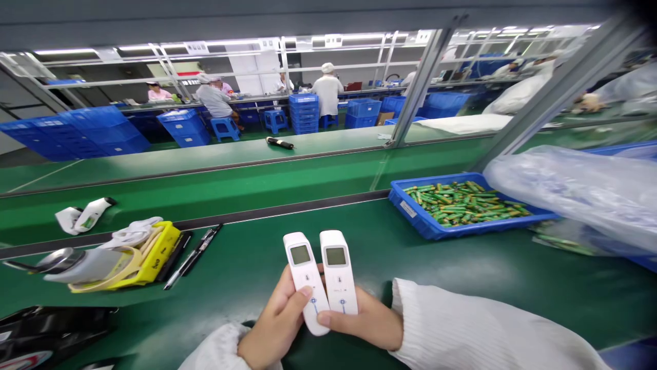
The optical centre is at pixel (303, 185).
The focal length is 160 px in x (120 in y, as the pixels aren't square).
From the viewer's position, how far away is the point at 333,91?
2810 mm

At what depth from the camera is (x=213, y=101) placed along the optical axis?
260.3 centimetres

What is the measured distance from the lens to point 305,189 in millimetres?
539

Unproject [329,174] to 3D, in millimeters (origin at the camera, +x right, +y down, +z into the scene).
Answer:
(102, -57, 619)

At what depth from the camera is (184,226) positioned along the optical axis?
0.40 m

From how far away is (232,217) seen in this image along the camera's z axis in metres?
0.41

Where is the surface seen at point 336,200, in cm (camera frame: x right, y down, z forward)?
(9.3, 5.5, 44.5)

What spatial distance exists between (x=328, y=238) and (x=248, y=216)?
25.3 centimetres

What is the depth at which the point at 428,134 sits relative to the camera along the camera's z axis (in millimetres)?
987

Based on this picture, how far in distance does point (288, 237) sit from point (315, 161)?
1.707 ft

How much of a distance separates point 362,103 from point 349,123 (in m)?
0.54

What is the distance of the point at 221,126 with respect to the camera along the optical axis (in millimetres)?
2894

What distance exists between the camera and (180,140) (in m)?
2.73

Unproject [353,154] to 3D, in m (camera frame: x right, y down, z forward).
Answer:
(0.240, -0.195, 0.767)

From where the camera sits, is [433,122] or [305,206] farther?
[433,122]

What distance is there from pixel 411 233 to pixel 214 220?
463mm

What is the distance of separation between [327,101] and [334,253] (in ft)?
11.05

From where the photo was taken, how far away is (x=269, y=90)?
3628 mm

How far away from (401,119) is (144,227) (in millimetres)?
907

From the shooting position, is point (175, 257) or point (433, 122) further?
point (433, 122)
